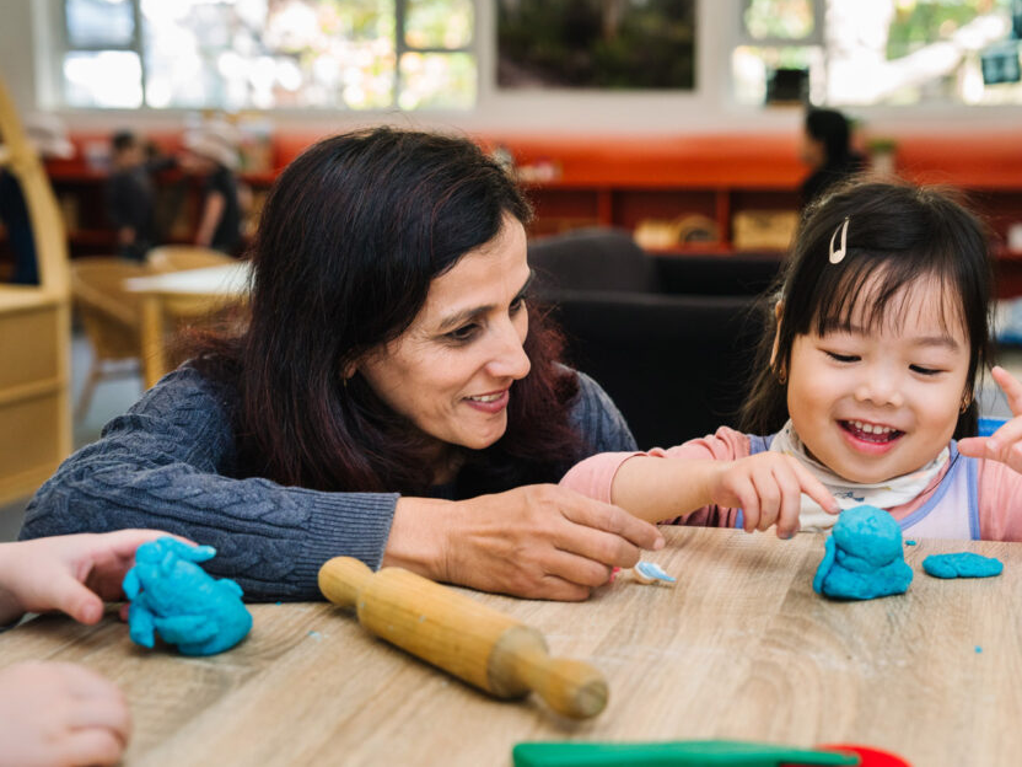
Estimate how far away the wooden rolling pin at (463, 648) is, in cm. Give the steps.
Edges: (321, 567), (605, 710)
Physical span ≈ 21.8 cm
Span in the image = sqrt((605 - 321)^2 + (710 - 567)^2) = 318 px
Focal length ≈ 1180 px
Depth = focal length * physical span / span in the image = 1180 * 21.8 / 318 = 80.9 cm
